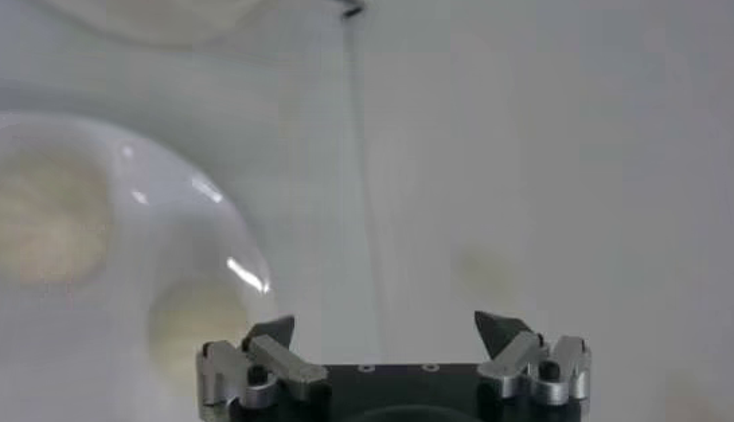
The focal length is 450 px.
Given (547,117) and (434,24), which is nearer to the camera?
(547,117)

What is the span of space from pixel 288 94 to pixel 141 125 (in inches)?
6.91

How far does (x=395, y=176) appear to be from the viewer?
56.0 centimetres

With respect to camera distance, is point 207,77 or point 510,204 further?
point 510,204

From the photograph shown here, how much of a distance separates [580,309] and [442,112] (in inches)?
10.21

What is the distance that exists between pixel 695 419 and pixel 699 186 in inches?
7.80

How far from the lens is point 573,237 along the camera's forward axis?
43.2 centimetres

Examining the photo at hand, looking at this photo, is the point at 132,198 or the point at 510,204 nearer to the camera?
the point at 132,198

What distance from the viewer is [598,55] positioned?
423 mm

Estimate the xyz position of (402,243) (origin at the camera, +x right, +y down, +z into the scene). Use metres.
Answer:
(0.044, 0.041, 0.552)

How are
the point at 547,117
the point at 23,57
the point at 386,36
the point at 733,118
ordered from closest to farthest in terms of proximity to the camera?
the point at 23,57 < the point at 733,118 < the point at 547,117 < the point at 386,36

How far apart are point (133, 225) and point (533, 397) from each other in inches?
11.81

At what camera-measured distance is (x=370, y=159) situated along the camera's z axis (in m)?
0.582

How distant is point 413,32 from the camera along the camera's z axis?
549 mm

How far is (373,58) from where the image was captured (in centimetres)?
58.4

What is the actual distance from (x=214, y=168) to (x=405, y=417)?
327mm

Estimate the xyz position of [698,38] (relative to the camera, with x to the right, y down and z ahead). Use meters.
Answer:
(0.282, -0.147, 0.377)

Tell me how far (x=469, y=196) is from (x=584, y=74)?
16.5 cm

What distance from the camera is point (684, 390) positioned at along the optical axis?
1.230 feet

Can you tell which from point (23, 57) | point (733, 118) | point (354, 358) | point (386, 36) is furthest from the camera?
point (386, 36)

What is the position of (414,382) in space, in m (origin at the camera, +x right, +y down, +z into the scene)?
(0.016, 0.059, 0.153)

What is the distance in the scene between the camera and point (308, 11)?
53.8 cm

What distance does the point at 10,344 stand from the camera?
266mm
